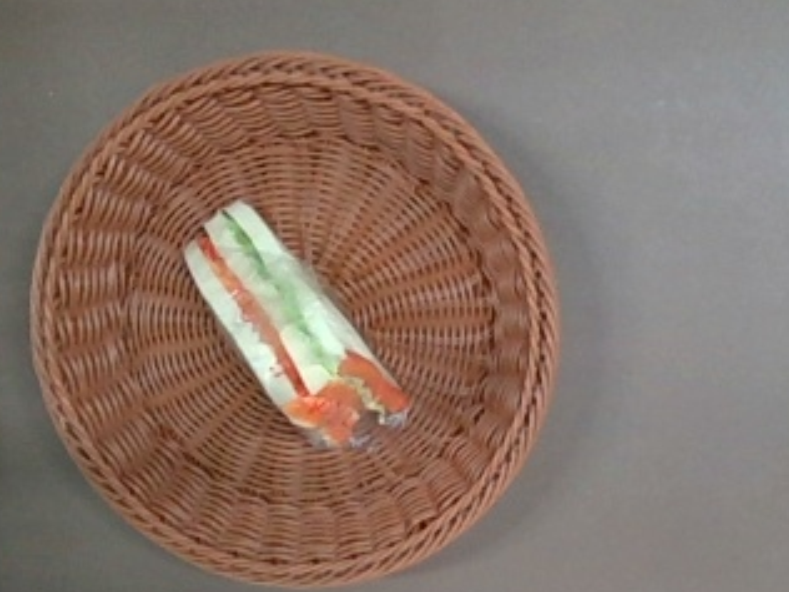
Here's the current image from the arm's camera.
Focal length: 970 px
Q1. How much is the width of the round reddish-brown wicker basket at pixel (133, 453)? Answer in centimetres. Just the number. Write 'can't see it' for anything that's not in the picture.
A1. 29.2

